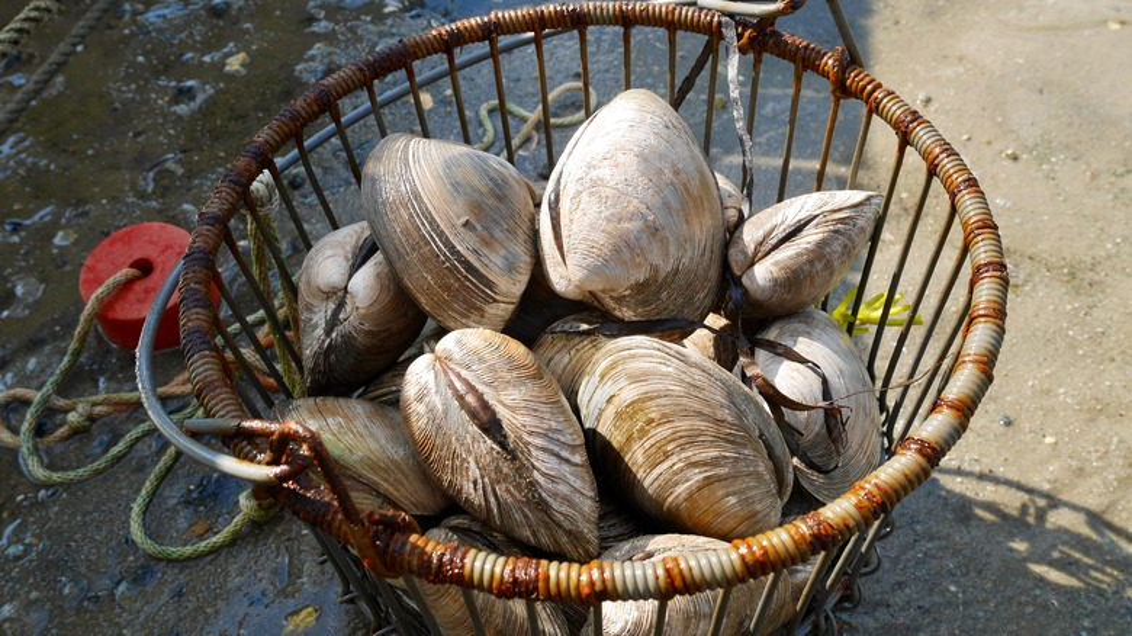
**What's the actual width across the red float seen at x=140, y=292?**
The real width of the red float seen at x=140, y=292 is roughly 6.7 cm.

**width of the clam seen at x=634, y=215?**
The clam seen at x=634, y=215 measures 7.2 cm across.

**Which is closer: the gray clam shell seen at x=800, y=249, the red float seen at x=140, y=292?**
In the depth comparison of the gray clam shell seen at x=800, y=249 and the red float seen at x=140, y=292, the closer one is the gray clam shell.

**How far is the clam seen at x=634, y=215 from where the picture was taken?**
The camera is separated from the clam seen at x=634, y=215 by 52.7 cm.

